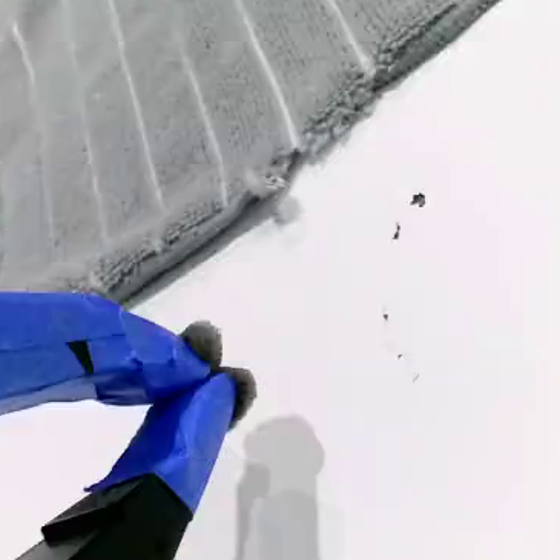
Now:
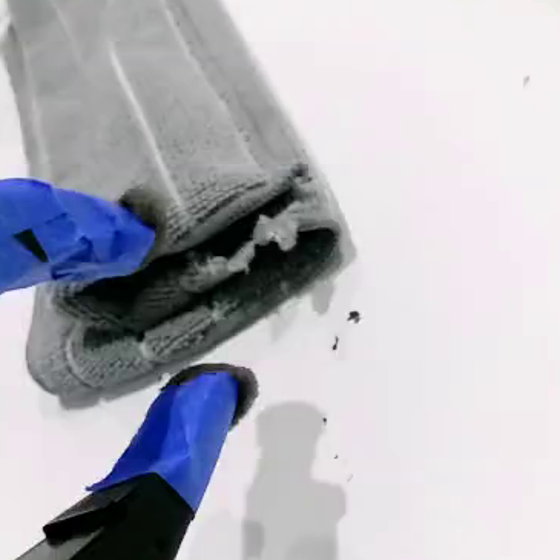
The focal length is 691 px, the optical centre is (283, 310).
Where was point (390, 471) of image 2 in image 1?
[467, 378]
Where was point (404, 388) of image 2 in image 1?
[481, 283]
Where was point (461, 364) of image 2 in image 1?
[551, 251]
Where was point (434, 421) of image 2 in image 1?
[520, 318]
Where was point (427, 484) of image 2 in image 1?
[512, 390]
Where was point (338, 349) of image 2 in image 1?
[401, 241]
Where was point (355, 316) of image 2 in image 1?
[420, 203]
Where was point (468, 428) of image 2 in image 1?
out of view
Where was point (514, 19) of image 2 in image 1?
out of view
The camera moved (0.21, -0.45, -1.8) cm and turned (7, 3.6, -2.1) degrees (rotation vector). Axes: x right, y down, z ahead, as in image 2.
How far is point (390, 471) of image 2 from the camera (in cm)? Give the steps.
In image 1: (467, 378)
Lens distortion: small
Corrected for the turn = (467, 378) rotated by (-7, -3.6, 2.1) degrees = (420, 469)
Parallax in x = 420 - 390 = 30 px
Pixels from centre = 420 - 283 = 137 px
Depth = (focal length × move right - pixels from centre × move ahead) / parallax = (691 × 0.21 - 137 × (-1.8)) / 30 = (145.11 - (-246.6)) / 30 = 391.71 / 30 = 13.1 cm
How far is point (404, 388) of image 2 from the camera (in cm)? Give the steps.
In image 1: (481, 283)
Lens distortion: small
Corrected for the turn = (481, 283) rotated by (-7, -3.6, 2.1) degrees = (435, 374)
Parallax in x = 435 - 404 = 31 px
Pixels from centre = 435 - 283 = 152 px
Depth = (focal length × move right - pixels from centre × move ahead) / parallax = (691 × 0.21 - 152 × (-1.8)) / 31 = (145.11 - (-273.6)) / 31 = 418.71 / 31 = 13.5 cm
